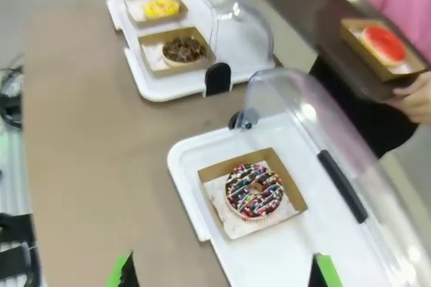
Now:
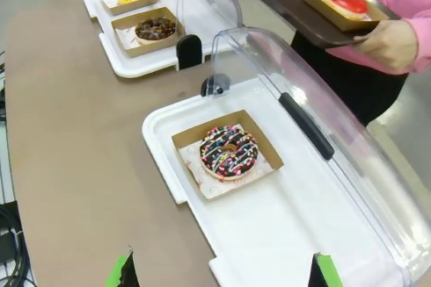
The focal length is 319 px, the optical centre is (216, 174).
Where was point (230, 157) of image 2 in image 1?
[255, 198]
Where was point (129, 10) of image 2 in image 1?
[156, 25]
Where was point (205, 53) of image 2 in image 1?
[233, 81]
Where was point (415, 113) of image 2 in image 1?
[426, 141]
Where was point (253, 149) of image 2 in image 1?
[279, 191]
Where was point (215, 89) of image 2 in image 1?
[243, 124]
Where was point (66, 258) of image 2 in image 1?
[84, 286]
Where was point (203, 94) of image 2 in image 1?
[231, 127]
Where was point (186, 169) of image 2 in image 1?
[211, 205]
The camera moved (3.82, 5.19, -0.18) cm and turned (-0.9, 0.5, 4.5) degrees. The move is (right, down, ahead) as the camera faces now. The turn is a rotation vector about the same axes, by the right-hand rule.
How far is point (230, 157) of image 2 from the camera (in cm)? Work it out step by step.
Match in image 1: (255, 198)
Lens distortion: small
Corrected for the turn = (255, 198) rotated by (0.9, -0.5, -4.5) degrees = (254, 190)
Disparity in y = 190 - 157 = 33 px
Pixels from centre = 190 - 174 = 16 px
Depth = (focal length * move down - pixels from centre * move ahead) / disparity = (319 * 5.19 - 16 * (-0.18)) / 33 = (1655.61 - (-2.88)) / 33 = 1658.49 / 33 = 50.3 cm
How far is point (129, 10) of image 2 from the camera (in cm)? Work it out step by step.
Match in image 1: (156, 25)
Lens distortion: too large to triangulate
Depth ≈ 73.2 cm
